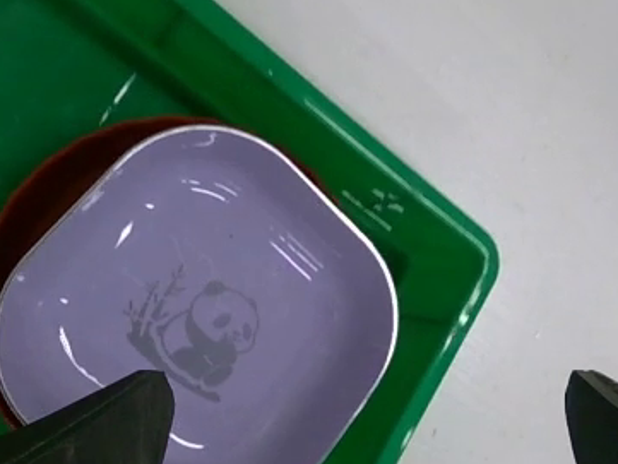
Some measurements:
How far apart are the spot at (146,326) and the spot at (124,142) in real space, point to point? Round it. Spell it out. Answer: eight centimetres
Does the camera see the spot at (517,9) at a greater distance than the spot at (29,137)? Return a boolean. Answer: true
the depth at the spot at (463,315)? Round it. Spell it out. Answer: thirty-two centimetres
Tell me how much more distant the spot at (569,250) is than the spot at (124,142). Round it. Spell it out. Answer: twelve centimetres
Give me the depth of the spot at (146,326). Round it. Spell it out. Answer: thirty-one centimetres
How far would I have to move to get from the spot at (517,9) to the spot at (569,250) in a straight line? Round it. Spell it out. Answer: fifteen centimetres
